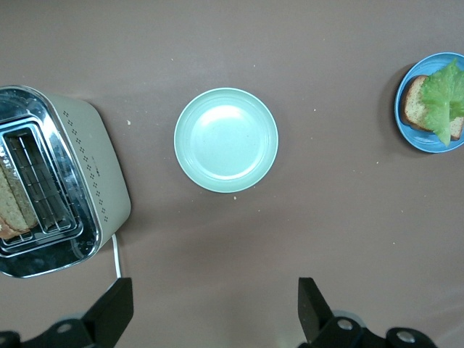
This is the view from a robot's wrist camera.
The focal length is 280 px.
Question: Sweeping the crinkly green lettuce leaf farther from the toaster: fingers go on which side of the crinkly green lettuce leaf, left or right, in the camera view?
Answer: Left.

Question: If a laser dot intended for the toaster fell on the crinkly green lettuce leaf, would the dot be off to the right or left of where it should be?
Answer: Right.

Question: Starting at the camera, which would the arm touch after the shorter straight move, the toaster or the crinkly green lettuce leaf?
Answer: The toaster.

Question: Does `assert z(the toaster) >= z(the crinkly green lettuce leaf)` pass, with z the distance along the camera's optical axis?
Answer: No.

